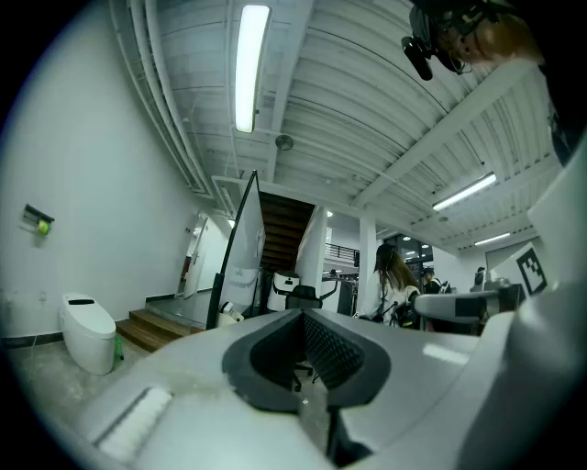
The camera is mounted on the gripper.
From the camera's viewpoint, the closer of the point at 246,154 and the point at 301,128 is the point at 301,128.
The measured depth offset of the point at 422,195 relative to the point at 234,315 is 1.3 m.
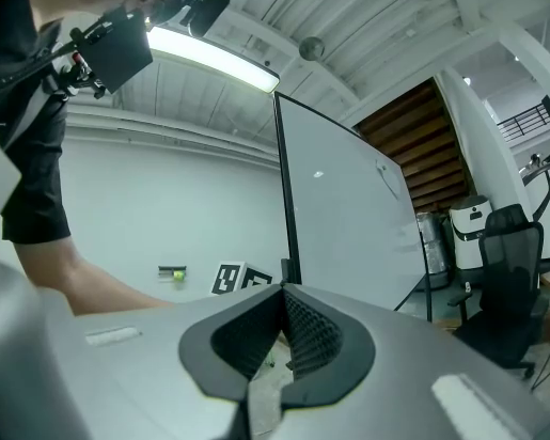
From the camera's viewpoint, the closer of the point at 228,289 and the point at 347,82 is the point at 228,289.
